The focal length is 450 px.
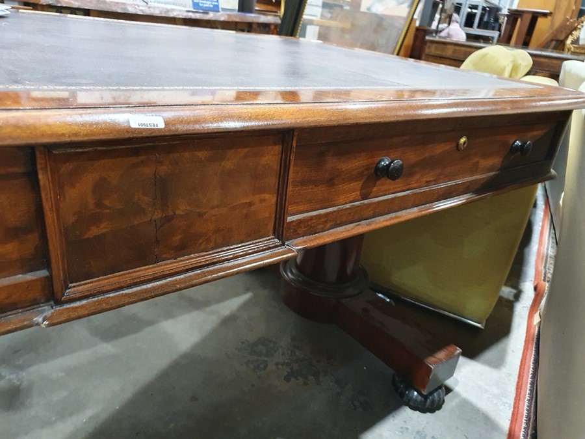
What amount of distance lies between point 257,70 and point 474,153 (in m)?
0.37

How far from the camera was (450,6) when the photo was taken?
393cm

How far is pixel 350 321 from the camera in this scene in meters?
1.16

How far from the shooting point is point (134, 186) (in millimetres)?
407

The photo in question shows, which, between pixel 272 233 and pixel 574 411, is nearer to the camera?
pixel 272 233

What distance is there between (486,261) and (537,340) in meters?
0.29

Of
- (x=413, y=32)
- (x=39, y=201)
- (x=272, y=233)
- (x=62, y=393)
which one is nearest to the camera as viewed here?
(x=39, y=201)

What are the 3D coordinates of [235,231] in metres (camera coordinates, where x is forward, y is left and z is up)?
(0.50, 0.06, -0.01)

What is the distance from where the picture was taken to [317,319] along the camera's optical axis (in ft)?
4.11

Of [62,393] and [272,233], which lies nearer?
[272,233]

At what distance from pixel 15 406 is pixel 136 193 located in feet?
2.53

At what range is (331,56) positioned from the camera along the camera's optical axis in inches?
38.9

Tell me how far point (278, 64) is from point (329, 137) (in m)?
0.29

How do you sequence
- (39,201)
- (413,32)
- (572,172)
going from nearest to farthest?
(39,201), (572,172), (413,32)

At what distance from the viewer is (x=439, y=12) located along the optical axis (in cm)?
391

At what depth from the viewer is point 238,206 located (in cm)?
49

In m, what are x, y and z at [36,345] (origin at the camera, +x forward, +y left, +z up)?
(1.08, 0.62, -0.30)

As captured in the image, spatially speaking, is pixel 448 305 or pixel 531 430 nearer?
pixel 531 430

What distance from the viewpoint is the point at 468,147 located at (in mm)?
717

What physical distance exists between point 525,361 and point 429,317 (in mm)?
266

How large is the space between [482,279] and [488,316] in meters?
0.16

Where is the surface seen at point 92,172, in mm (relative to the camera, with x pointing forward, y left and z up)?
(380, 169, 40)

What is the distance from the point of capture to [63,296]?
40 centimetres
